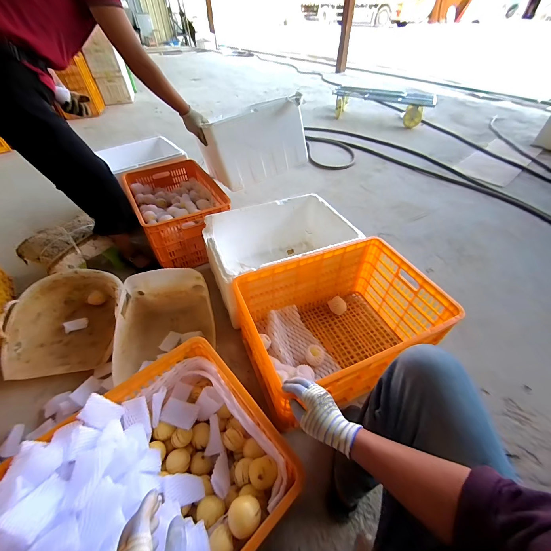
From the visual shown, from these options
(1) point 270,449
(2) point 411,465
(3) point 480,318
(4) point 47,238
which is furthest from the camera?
(3) point 480,318

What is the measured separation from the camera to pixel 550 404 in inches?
42.18

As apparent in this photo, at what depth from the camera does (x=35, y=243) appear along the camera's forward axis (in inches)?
44.84

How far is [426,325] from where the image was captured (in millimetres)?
879

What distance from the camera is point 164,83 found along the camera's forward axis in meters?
1.056

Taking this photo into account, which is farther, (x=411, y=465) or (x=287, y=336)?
(x=287, y=336)

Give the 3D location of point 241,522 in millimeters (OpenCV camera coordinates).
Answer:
(-61, 442, 463)

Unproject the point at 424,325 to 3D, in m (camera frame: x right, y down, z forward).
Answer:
(0.513, 0.173, 0.888)

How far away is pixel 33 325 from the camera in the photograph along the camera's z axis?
104.4 cm

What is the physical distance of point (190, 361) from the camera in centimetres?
69.8

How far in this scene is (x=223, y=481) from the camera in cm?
56.8

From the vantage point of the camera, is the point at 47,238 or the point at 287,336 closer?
the point at 287,336

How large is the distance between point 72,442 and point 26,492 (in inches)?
3.30

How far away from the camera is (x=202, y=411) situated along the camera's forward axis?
2.197 feet

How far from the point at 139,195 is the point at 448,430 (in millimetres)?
1616

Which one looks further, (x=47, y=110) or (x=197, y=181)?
(x=197, y=181)

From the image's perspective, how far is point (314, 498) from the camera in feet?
2.337

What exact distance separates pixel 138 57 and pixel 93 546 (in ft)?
4.510

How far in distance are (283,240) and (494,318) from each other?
3.631 feet

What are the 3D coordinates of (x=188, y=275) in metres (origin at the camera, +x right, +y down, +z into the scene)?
(-0.351, -0.001, 1.040)

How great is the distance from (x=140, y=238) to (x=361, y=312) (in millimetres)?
1151

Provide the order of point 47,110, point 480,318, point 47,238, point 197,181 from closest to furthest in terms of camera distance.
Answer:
point 47,110 < point 47,238 < point 480,318 < point 197,181

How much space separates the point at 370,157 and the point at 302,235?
1.223 meters
